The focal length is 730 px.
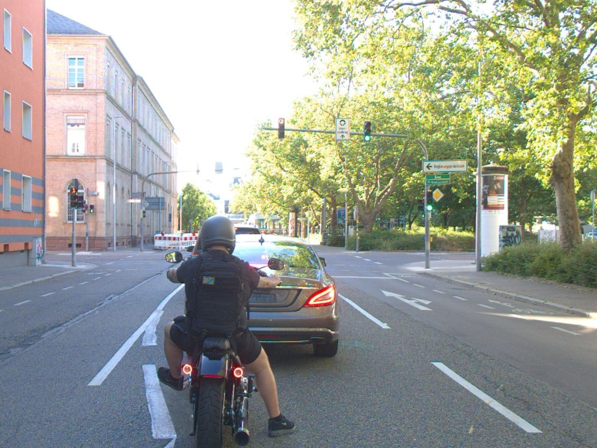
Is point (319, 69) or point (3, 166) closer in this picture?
point (319, 69)

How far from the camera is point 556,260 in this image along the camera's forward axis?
69.3 ft

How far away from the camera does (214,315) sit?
16.0 ft

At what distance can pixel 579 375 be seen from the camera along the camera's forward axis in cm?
814

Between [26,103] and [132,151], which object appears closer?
[26,103]

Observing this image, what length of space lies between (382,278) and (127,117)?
37.7 meters

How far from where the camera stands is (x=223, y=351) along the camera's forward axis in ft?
15.0

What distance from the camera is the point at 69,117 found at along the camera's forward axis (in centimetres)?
4737

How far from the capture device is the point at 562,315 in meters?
14.4

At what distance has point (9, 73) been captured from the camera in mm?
25813

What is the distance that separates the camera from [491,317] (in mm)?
13659

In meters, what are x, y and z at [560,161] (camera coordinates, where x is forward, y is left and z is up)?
(21.53, -7.58, 1.72)

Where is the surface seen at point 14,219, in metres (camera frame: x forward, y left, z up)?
(26.40, 10.58, 0.17)

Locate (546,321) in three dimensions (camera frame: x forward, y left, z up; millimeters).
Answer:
(13182, -4382, -1659)

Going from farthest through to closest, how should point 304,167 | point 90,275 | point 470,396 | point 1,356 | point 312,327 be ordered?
1. point 304,167
2. point 90,275
3. point 1,356
4. point 312,327
5. point 470,396

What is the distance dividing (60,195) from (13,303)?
3376 cm

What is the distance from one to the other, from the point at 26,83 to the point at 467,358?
23.9m

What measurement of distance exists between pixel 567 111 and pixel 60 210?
35077 mm

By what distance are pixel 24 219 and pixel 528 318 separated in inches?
810

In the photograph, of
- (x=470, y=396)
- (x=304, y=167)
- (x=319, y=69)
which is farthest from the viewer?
(x=304, y=167)

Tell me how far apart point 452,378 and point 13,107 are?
2301 cm

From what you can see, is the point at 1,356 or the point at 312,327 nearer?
the point at 312,327

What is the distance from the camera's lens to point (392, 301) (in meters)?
16.2
